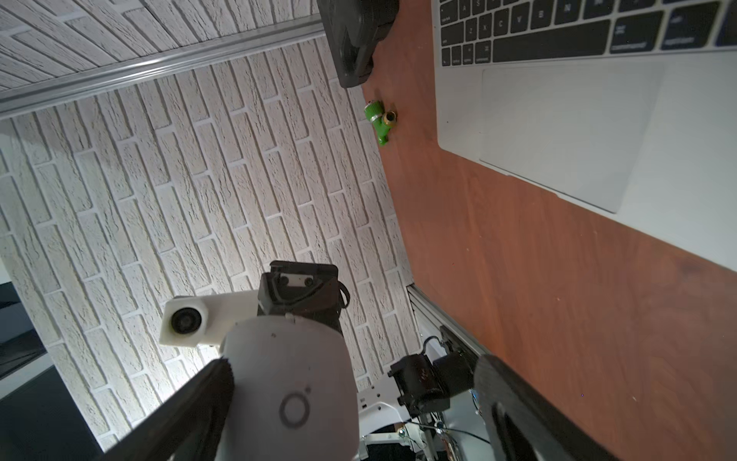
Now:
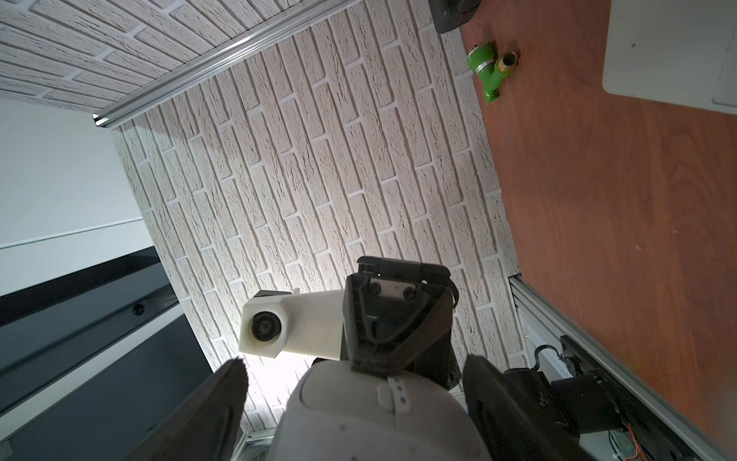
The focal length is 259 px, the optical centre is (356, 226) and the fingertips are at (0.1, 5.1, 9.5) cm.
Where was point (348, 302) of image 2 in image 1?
[262, 287]
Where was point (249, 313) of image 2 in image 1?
[170, 310]
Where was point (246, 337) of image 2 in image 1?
[166, 332]
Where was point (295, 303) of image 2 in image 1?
[215, 301]
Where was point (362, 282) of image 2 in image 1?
[274, 276]
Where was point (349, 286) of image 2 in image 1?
[264, 280]
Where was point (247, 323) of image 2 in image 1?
[167, 320]
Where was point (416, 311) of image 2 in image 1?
[312, 289]
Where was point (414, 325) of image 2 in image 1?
[310, 295]
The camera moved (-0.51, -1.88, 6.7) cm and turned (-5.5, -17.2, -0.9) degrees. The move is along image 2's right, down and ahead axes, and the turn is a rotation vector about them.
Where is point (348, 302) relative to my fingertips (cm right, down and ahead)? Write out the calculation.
In image 1: (262, 287)
Lens distortion: small
With the camera's turn undone = (262, 287) rotated by (5.5, 17.2, 0.9) degrees = (344, 258)
Shift in y = 258 - 302 = -44 px
Pixels from centre = 258 - 226 = 32 px
Depth = (focal length * move down - pixels from centre * move ahead) / shift = (259 * (-1.88) - 32 * 6.7) / (-44) = (-486.92 - 214.4) / (-44) = -701.32 / (-44) = 15.9 cm
Right of the camera: about -0.5 cm
Down from the camera: about 4.3 cm
From the fingertips = (right, down, depth) - fingertips = (-0.5, 4.3, 15.9) - (0.1, 5.1, 9.5) = (-0.6, -0.8, 6.4) cm
Between the fingers? no
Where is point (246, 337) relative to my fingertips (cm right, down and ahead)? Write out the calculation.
In image 1: (166, 332)
Lens distortion: small
With the camera's turn undone = (166, 332) rotated by (5.5, 17.2, 0.9) degrees = (269, 289)
Shift in y = 289 - 337 = -48 px
Pixels from centre = 289 - 226 = 63 px
Depth = (focal length * move down - pixels from centre * move ahead) / shift = (259 * (-1.88) - 63 * 6.7) / (-48) = (-486.92 - 422.1) / (-48) = -909.02 / (-48) = 18.9 cm
Right of the camera: about -8.0 cm
Down from the camera: about 7.5 cm
From the fingertips = (right, down, depth) - fingertips = (-8.0, 7.5, 18.9) - (0.1, 5.1, 9.5) = (-8.1, 2.4, 9.4) cm
Between the fingers? no
